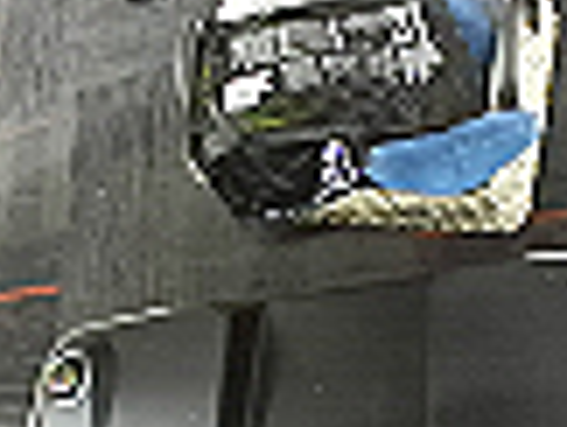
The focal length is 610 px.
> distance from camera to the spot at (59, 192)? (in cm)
around 113.4 cm
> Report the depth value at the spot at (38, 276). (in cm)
around 110.1 cm
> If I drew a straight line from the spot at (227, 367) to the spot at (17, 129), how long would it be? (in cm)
around 88.7 cm
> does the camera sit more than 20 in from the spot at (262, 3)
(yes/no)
yes
